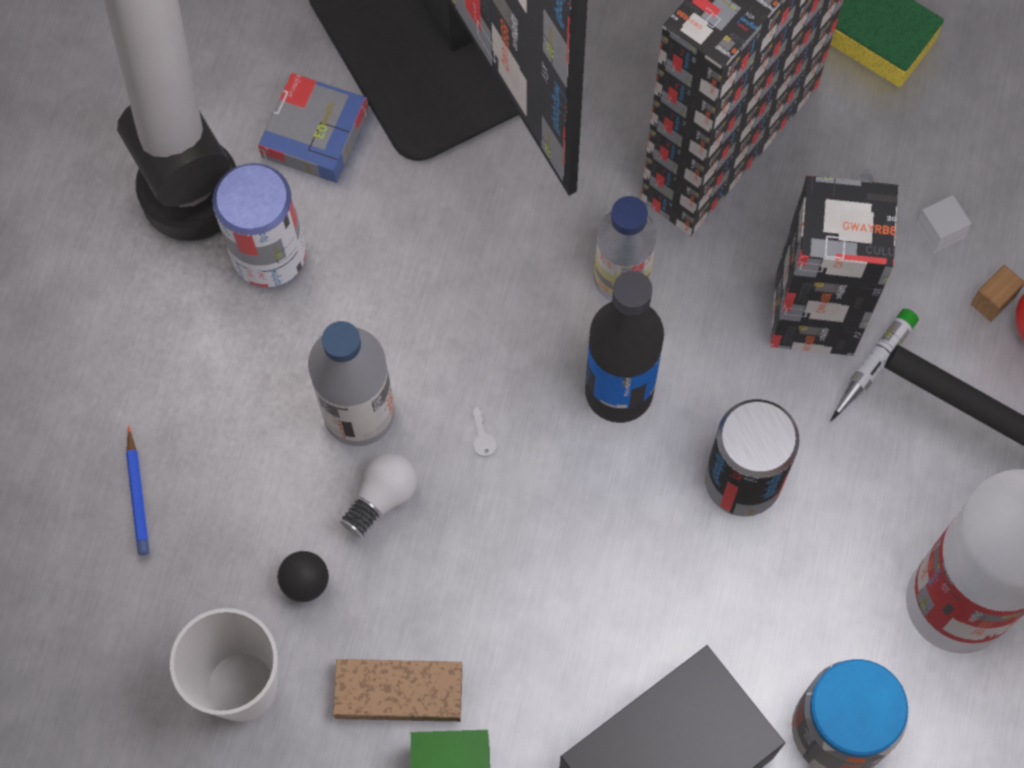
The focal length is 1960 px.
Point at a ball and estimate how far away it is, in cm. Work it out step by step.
Location: (303, 576)
Edges: (277, 576), (328, 576)
Size in the image = 328 - 277 = 51 px
Real size ~ 4.2 cm
Depth = focal length * real size / size in the image = 1960 * 4.2 / 51 = 161.4 cm
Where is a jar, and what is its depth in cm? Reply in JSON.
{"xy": [850, 716], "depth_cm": 150.2}
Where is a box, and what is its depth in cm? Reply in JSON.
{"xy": [727, 95], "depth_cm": 152.6}
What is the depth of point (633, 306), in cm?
148.0
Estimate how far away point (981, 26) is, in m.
1.820
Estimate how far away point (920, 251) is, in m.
1.745
